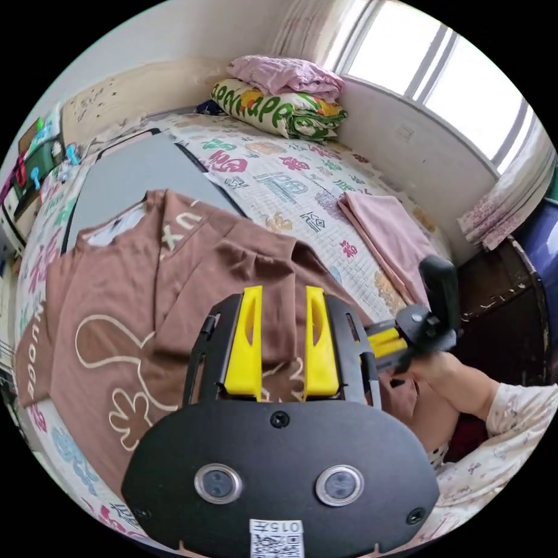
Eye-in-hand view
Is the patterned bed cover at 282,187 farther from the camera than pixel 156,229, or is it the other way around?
The patterned bed cover at 282,187
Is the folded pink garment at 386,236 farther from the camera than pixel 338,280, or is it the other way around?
The folded pink garment at 386,236
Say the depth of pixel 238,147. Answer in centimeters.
Approximately 76.1 cm
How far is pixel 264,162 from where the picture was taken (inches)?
Approximately 27.5 in
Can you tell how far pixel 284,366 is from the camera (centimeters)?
Approximately 28.8 cm
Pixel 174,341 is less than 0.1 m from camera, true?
Nope
